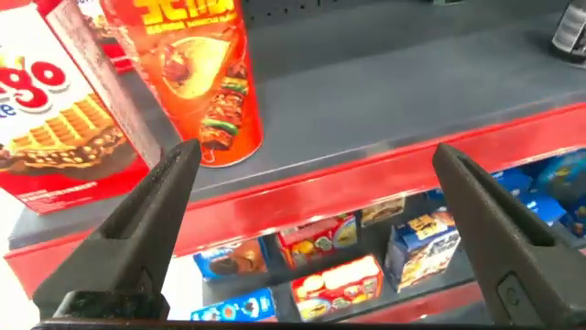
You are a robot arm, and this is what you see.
How far from the camera would you say the surface at [512, 61] is?
A: 28.6 cm B: 55.7 cm
-> A
Quick one: the surface at [537, 87] or the surface at [343, 248], which is farther out from the camera?
A: the surface at [343, 248] B: the surface at [537, 87]
-> A
From this vantage point, how far off is the surface at [419, 252]?
A: 26.0 cm B: 75.1 cm C: 127.7 cm D: 44.2 cm
-> D
Estimate the camera's range to the surface at [171, 61].
A: 27.1 cm B: 17.6 cm
-> B
What depth does the camera see the surface at [548, 290] at?
A: 3.4 cm B: 13.2 cm C: 26.1 cm D: 6.7 cm
-> D
So how far is the surface at [171, 61] from the surface at [537, 87]?
A: 61.8 cm B: 29.3 cm
-> B
Estimate the distance between the camera and the surface at [199, 116].
A: 48.8 cm B: 20.3 cm C: 31.5 cm
-> B
